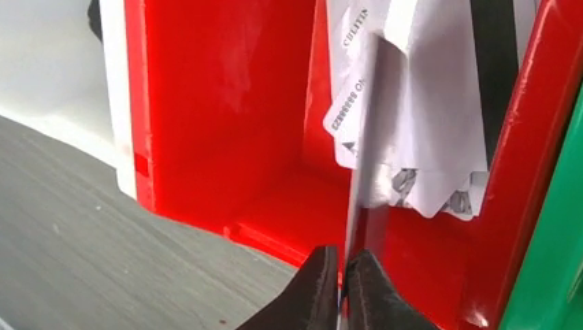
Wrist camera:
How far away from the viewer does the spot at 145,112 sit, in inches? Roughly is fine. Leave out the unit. 7
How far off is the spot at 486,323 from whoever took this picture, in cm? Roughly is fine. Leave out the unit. 13
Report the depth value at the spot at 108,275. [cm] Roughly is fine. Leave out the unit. 41
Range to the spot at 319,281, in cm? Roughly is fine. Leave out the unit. 12
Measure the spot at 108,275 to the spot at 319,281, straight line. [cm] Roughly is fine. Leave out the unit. 32
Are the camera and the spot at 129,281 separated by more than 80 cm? nope
